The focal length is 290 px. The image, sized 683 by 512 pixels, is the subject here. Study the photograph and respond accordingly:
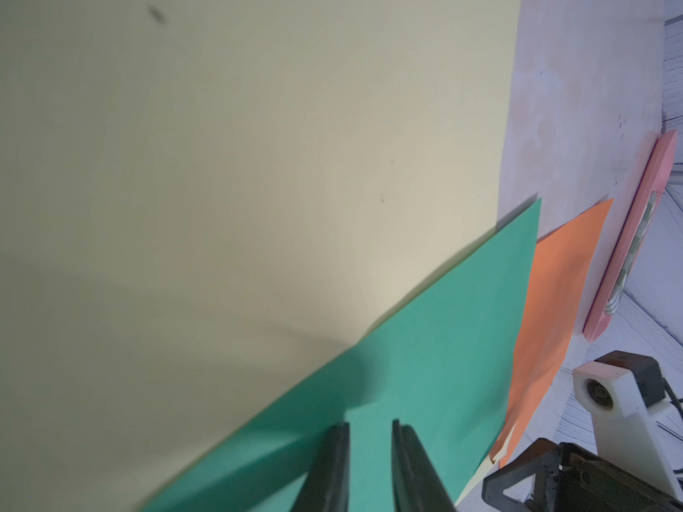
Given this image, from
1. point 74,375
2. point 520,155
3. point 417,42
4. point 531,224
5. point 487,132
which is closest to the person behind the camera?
point 74,375

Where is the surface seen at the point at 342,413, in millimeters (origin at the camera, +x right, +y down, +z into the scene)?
(1, 44, 83)

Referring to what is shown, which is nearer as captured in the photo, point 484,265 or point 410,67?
point 410,67

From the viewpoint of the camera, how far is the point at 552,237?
0.579ft

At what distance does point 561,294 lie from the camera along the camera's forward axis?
0.24 metres

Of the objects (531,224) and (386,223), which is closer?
(386,223)

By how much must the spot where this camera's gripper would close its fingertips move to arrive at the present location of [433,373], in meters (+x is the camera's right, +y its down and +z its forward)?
(0.031, -0.010, 0.021)

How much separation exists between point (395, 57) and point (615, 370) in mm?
223

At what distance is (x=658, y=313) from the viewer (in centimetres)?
52.6

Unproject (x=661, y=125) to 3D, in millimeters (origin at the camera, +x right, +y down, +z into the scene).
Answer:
(429, -165, 362)

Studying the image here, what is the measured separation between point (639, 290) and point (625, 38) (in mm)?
618

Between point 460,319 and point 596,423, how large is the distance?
171 millimetres

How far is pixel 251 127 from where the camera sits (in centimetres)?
5.0

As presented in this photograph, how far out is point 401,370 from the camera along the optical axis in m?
0.10

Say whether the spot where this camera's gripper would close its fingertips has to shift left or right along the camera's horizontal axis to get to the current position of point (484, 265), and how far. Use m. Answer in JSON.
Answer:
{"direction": "right", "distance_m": 0.054}

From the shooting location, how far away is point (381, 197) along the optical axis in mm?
72

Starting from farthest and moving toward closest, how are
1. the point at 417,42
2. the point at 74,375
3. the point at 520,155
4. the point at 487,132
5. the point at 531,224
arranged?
the point at 531,224 → the point at 520,155 → the point at 487,132 → the point at 417,42 → the point at 74,375

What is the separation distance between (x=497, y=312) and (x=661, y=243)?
681 mm

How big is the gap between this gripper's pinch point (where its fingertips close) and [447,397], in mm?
57

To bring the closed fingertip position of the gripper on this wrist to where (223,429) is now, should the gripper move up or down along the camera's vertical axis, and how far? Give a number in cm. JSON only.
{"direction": "up", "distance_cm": 2.1}

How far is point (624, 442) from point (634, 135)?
262 mm

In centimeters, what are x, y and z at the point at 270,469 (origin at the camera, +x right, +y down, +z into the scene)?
(-1.8, 5.0, 7.1)

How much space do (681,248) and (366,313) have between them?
0.78 metres

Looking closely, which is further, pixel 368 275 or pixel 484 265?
pixel 484 265

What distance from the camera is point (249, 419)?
2.48 inches

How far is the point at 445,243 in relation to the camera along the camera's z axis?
96 millimetres

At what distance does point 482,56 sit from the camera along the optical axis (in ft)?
0.27
